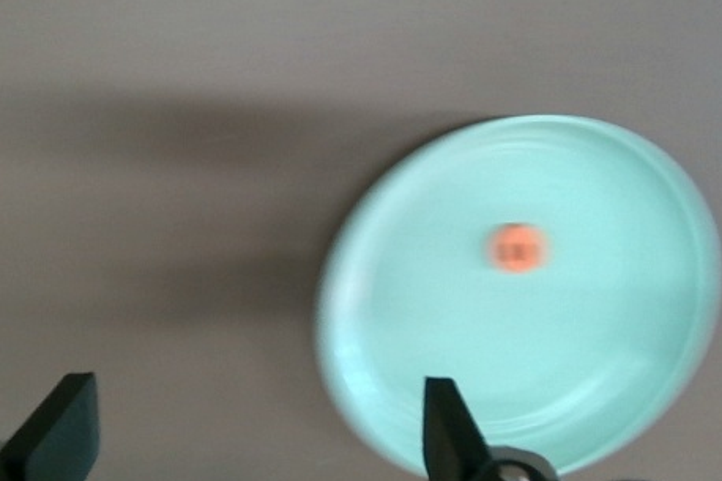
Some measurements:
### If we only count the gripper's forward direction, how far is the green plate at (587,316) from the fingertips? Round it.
About 15 centimetres.

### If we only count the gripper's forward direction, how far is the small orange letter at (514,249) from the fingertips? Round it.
About 14 centimetres.

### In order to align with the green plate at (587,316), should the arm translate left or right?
For the green plate at (587,316), it's right.

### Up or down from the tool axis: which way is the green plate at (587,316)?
The gripper should go down.

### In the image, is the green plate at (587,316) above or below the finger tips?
In the image, the green plate at (587,316) is above the finger tips.

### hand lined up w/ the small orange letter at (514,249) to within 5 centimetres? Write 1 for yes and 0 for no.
0

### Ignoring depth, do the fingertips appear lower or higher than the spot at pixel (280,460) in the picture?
In the picture, the fingertips appear higher than the spot at pixel (280,460).

